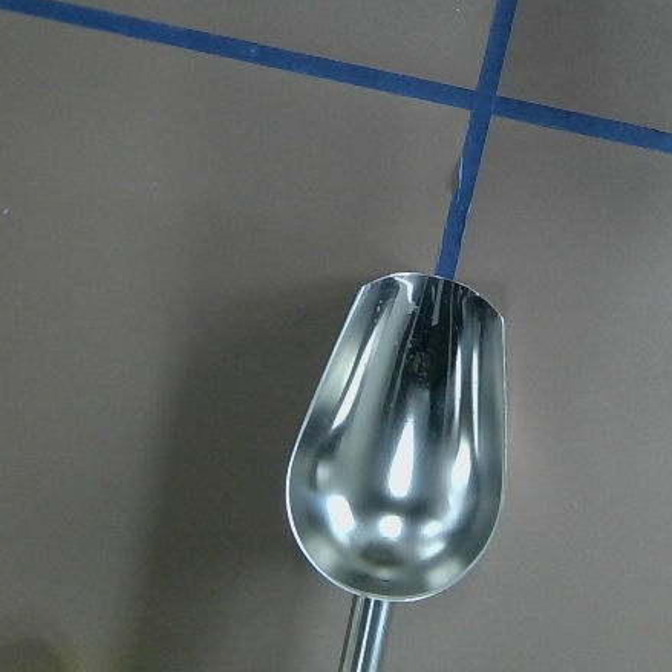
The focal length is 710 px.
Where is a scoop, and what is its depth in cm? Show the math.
Location: (400, 453)
Endpoints: (391, 600), (401, 274)
Apparent size = √((401 - 391)² + (600 - 274)²) = 326 px
Real size ≈ 14.8 cm
Depth = focal length × real size / apparent size = 710 × 14.8 / 326 = 32.2 cm
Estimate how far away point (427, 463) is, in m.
0.329
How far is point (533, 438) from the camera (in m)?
0.358
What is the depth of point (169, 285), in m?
0.359
